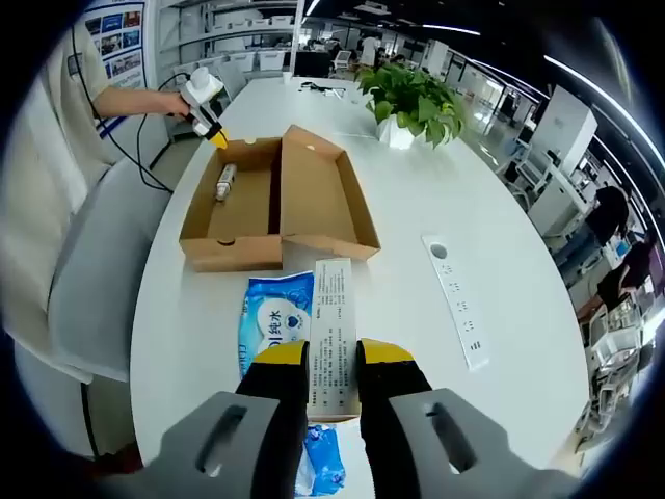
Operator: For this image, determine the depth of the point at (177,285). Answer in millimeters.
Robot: 301 mm.
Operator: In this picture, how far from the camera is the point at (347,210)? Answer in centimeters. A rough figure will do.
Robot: 43 cm.
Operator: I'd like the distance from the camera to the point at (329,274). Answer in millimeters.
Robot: 153 mm.
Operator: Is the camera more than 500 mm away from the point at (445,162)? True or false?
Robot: True.
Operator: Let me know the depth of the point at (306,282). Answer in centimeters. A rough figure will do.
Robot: 31 cm.
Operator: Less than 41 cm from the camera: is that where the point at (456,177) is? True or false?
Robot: False.
